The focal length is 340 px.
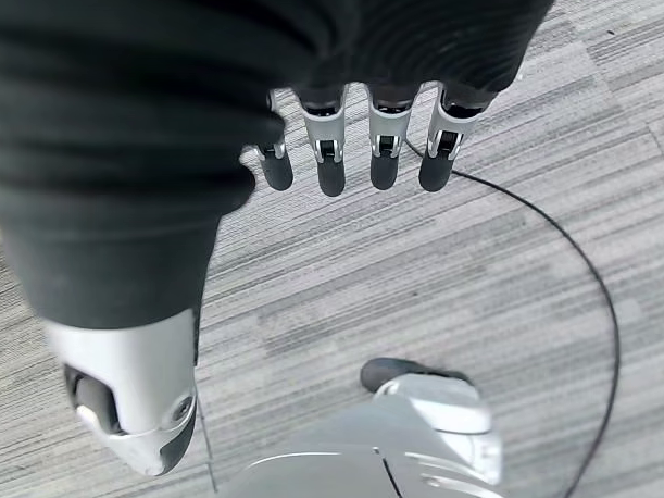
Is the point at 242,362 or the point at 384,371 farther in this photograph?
the point at 242,362

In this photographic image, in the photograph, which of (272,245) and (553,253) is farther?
(272,245)

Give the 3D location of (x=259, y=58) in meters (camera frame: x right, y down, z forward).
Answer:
(-0.012, -0.030, 0.055)

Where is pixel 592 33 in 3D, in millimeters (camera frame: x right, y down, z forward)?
(450, -372, 617)

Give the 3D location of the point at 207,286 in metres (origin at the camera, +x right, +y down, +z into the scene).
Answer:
(-0.256, 0.077, 0.692)

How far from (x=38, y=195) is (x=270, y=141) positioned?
0.138 ft

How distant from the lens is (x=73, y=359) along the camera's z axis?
6.0cm

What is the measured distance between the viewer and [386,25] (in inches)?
2.61

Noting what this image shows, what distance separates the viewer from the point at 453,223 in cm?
60.3

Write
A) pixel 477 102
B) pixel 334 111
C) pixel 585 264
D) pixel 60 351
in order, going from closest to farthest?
pixel 60 351 < pixel 477 102 < pixel 334 111 < pixel 585 264

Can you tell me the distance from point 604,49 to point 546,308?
1.490 ft

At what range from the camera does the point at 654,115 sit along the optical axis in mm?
570

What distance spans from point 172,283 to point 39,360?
0.98 metres

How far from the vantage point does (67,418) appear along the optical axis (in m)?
0.71

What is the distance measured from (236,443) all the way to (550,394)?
54.1cm

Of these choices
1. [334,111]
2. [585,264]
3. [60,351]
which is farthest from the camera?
[585,264]

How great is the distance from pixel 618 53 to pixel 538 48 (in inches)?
5.00

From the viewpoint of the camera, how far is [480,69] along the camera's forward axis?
91 millimetres

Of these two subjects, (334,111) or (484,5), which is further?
(334,111)

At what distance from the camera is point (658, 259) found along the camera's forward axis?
1.749 feet

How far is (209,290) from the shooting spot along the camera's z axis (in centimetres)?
68.9

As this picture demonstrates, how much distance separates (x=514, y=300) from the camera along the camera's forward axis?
0.56 m

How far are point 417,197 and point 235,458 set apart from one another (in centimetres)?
58.8
